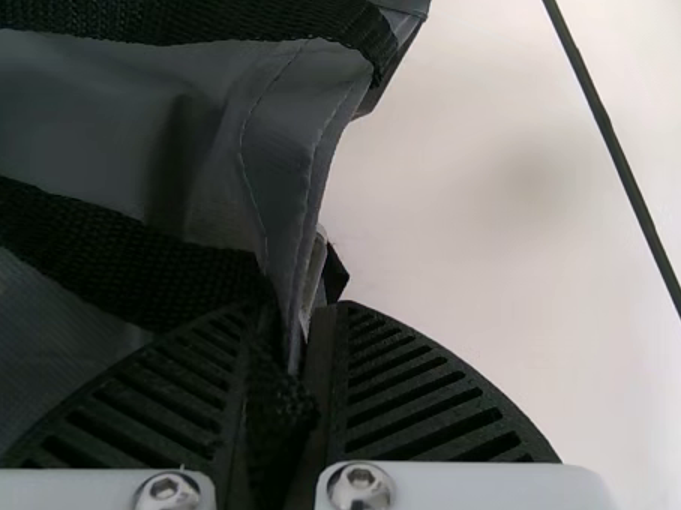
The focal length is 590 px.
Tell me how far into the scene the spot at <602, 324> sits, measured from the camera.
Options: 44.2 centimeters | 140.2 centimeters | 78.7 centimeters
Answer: 44.2 centimeters
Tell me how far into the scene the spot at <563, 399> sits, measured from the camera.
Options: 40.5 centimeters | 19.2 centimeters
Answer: 40.5 centimeters
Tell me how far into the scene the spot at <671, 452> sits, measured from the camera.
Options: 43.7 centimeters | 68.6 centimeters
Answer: 43.7 centimeters
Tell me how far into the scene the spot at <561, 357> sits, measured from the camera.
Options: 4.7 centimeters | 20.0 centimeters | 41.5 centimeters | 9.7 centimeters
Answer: 41.5 centimeters
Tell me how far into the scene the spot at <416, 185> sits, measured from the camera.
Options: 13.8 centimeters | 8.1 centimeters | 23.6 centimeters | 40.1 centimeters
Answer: 40.1 centimeters
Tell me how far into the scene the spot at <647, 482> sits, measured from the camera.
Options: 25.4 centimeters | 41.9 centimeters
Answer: 41.9 centimeters
